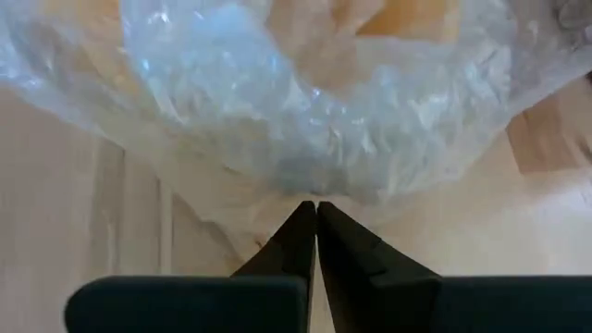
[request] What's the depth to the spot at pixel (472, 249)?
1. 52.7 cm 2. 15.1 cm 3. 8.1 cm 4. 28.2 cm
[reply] 2.
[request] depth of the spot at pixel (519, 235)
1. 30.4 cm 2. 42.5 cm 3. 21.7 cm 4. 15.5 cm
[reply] 4.
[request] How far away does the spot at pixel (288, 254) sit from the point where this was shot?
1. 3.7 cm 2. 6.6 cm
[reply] 2.
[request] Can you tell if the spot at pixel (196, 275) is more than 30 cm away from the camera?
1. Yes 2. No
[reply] 2.
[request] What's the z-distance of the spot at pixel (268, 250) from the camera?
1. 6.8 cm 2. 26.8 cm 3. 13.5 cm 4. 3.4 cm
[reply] 1.
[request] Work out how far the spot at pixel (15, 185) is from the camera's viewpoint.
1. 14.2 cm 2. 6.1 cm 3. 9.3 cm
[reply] 1.
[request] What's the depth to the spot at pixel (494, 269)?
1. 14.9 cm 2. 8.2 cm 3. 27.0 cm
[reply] 1.
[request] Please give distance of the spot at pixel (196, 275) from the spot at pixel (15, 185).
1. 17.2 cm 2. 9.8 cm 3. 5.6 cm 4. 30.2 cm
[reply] 2.
